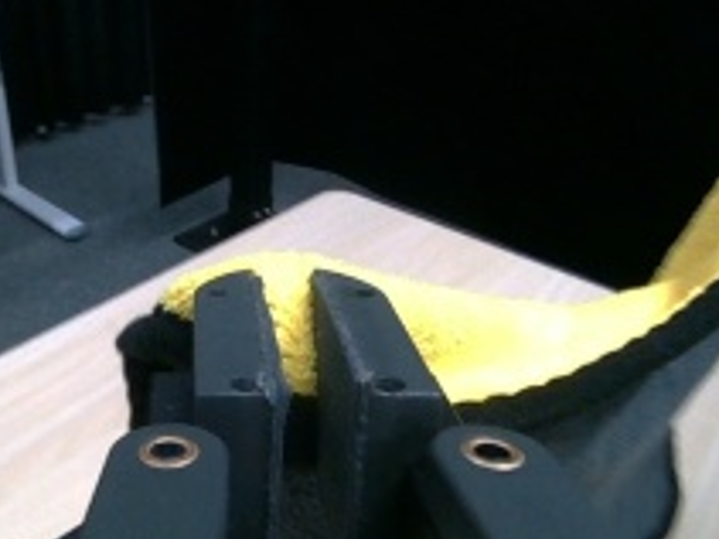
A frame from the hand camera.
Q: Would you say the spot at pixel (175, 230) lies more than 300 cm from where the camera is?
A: No.
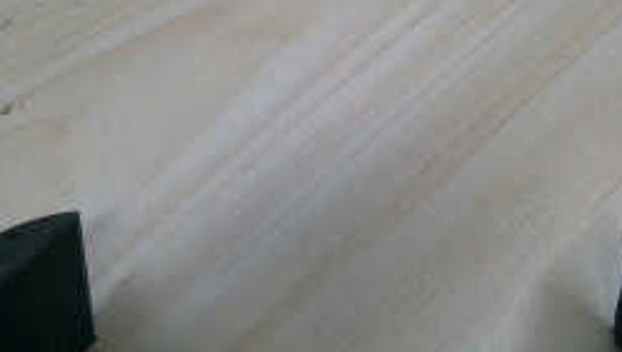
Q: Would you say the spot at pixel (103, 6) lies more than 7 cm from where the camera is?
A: Yes.
